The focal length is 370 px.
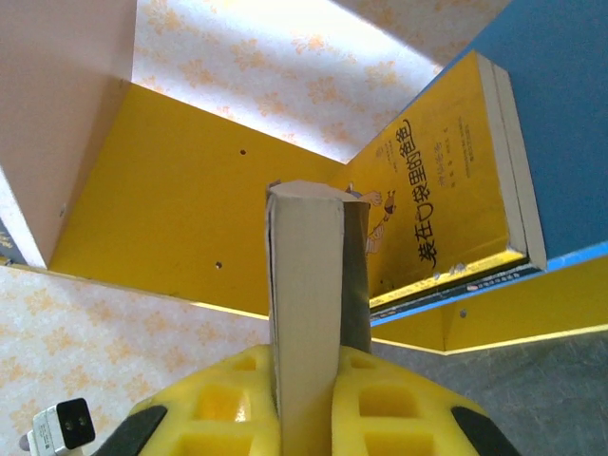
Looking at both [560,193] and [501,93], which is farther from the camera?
[501,93]

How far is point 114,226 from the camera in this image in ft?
0.987

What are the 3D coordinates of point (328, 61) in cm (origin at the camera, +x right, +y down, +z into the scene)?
(2.9, -23.7, 53.6)

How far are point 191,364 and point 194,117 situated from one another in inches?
26.96

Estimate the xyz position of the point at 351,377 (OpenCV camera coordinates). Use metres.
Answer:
(0.009, 0.030, 0.073)

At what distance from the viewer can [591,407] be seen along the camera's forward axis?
0.276 metres

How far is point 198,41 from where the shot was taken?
527mm

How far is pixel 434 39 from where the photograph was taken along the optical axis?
1.612 feet

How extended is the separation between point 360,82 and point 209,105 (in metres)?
0.259

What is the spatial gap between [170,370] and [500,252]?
85.2cm

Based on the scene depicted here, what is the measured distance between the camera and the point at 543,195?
0.201 meters

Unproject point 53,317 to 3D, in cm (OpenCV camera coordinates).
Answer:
(-55.1, 20.1, 79.7)

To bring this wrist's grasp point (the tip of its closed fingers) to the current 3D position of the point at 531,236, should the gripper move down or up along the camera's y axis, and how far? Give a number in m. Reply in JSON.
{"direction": "up", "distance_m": 0.029}

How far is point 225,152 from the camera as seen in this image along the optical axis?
0.382 meters

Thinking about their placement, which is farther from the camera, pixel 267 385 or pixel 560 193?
pixel 560 193

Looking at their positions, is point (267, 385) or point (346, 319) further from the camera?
point (346, 319)

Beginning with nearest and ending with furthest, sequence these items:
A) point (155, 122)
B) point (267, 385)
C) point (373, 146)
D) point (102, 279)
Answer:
point (267, 385)
point (102, 279)
point (373, 146)
point (155, 122)

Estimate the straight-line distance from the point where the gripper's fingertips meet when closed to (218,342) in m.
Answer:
0.902

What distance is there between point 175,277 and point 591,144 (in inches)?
11.52

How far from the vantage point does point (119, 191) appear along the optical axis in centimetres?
31.5

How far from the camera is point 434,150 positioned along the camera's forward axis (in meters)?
0.252

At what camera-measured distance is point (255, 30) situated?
1.655 ft

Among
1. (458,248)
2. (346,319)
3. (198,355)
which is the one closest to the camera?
(346,319)

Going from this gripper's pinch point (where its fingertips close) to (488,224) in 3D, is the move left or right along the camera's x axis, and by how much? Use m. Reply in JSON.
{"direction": "right", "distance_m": 0.095}

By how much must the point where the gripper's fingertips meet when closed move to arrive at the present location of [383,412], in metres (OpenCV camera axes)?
(0.014, 0.001, -0.022)

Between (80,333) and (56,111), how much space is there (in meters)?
0.772

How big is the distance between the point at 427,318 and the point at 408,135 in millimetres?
218
